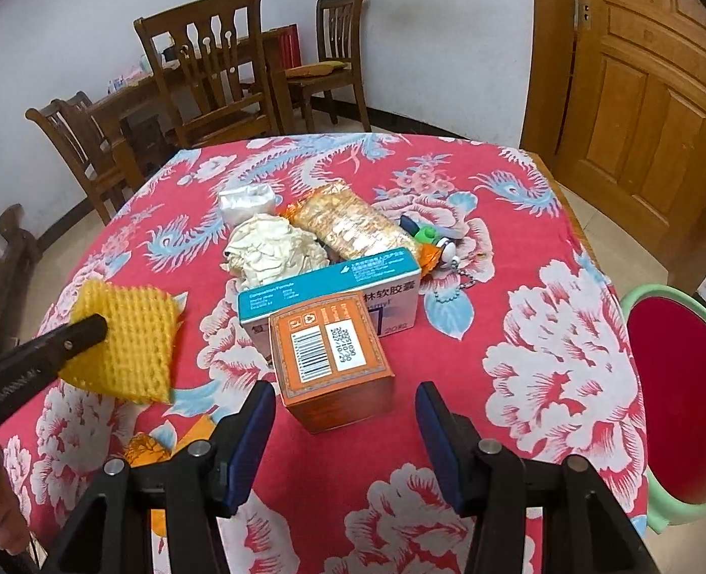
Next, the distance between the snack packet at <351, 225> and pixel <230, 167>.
26.0 centimeters

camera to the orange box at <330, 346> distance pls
11.9 centimeters

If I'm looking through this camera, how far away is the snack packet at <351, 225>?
19.6 centimeters

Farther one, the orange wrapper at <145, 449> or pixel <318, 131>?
pixel <318, 131>

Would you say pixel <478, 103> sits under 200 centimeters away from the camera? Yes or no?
yes

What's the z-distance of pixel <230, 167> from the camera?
36.3 centimeters

